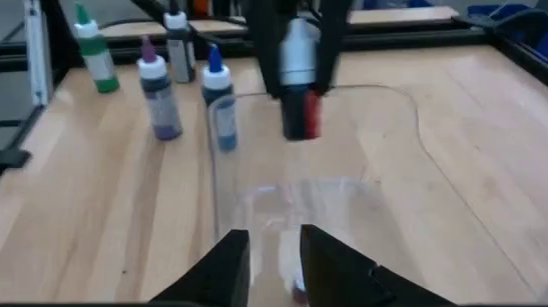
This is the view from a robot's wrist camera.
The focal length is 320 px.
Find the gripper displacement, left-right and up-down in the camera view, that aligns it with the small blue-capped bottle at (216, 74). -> left 1.5in / up 1.7in
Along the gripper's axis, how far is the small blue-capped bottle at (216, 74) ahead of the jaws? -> 9.6in
